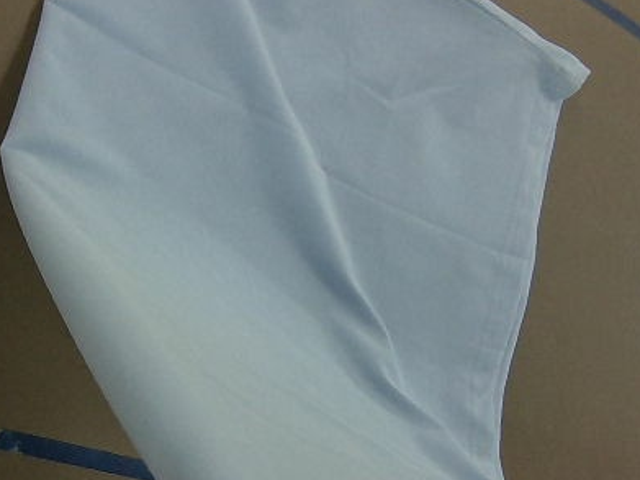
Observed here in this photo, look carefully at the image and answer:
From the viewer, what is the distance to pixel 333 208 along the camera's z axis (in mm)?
455

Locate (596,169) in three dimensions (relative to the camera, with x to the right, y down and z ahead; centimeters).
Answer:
(19.8, -5.0, 57.5)

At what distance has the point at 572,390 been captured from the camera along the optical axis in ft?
1.807

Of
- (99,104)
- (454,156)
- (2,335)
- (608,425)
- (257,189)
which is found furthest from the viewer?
(608,425)

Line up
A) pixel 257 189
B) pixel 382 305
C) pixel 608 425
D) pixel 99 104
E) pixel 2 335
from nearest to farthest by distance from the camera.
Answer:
1. pixel 2 335
2. pixel 99 104
3. pixel 257 189
4. pixel 382 305
5. pixel 608 425

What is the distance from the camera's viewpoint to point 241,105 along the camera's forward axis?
1.406 feet

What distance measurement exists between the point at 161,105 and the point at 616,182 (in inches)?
13.87

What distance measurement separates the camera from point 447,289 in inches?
19.52

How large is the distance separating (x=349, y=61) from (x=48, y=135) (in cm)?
18.9

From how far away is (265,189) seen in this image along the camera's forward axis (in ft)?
1.420

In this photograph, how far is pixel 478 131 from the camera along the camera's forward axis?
1.693 ft

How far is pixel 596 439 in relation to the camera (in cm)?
56.0

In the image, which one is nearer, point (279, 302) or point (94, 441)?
point (94, 441)

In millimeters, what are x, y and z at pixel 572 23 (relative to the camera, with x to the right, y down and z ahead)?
(178, -153, 569)

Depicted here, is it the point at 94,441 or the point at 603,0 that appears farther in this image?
the point at 603,0

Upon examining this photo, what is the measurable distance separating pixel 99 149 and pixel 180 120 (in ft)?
0.161

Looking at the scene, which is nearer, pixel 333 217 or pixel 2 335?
pixel 2 335

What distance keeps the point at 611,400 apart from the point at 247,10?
377 mm

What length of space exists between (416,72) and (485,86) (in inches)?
2.16

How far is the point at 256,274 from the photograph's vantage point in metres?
0.426

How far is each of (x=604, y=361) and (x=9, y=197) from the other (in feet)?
1.400

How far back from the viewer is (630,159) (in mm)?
595

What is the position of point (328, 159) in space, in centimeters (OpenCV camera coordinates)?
(0.4, -4.7, 45.6)
